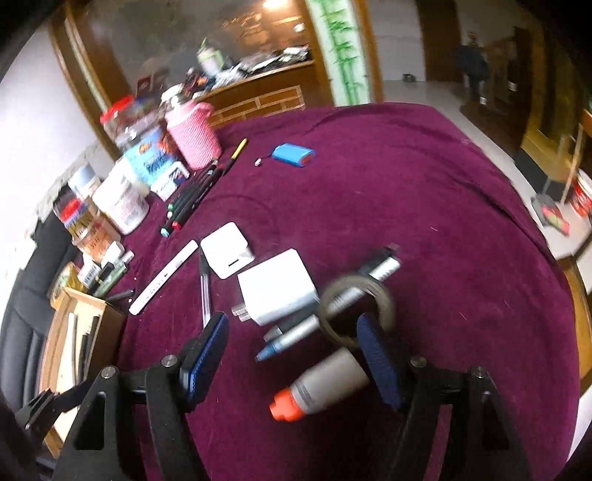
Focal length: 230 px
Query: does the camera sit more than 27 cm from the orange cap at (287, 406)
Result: no
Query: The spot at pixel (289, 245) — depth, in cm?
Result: 24.2 cm
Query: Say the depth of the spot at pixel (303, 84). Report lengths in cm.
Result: 84.3 cm
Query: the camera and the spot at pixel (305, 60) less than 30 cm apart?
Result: no
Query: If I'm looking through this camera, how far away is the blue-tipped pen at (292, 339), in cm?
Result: 17.4 cm
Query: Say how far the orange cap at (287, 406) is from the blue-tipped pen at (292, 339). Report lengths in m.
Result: 0.056 m
